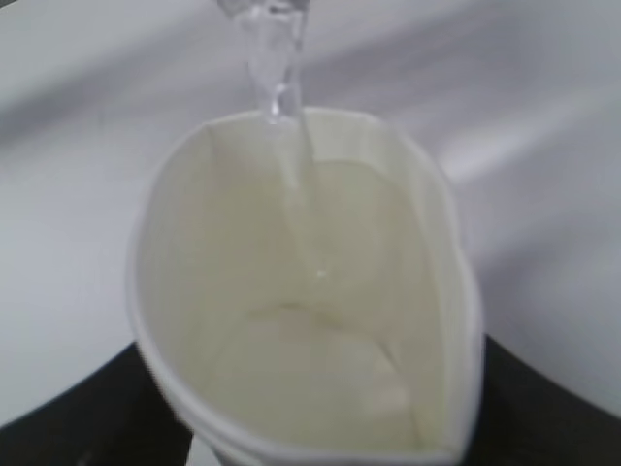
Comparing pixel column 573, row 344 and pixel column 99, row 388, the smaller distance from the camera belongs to pixel column 99, row 388.
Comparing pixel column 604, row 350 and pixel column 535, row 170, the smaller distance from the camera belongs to pixel column 604, row 350.
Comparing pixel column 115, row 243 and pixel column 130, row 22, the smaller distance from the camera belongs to pixel column 115, row 243.
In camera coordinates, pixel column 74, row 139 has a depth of 37 cm.
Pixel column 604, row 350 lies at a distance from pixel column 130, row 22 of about 48 cm.
